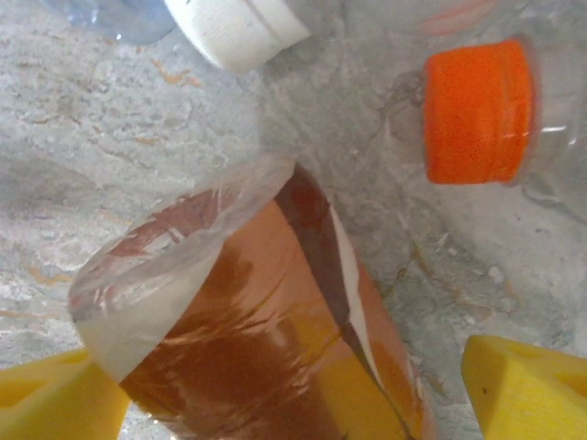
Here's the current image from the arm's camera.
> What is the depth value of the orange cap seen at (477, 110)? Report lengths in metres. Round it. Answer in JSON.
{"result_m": 0.07}
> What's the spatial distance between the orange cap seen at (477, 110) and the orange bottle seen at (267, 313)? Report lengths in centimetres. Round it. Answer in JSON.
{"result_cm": 6}
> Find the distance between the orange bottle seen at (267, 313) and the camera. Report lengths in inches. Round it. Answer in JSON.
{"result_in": 2}
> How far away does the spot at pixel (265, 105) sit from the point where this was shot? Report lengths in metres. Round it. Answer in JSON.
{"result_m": 0.10}
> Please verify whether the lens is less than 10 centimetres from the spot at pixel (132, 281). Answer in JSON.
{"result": true}
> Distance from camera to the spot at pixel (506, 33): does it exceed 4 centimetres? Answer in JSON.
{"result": true}
